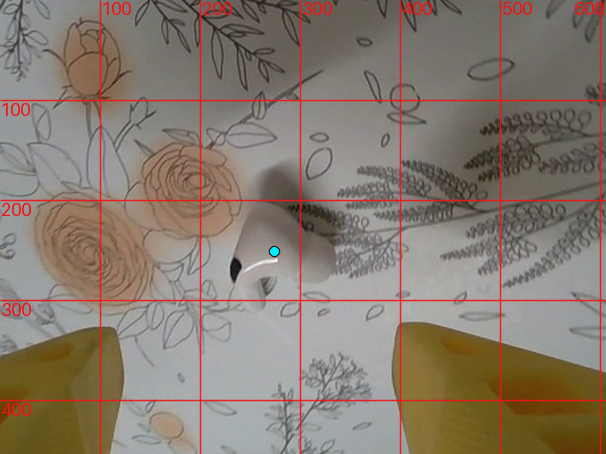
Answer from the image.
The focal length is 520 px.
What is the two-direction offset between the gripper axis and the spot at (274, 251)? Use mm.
right by 4 mm; up by 6 mm
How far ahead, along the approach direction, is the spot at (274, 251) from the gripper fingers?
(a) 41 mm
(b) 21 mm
b
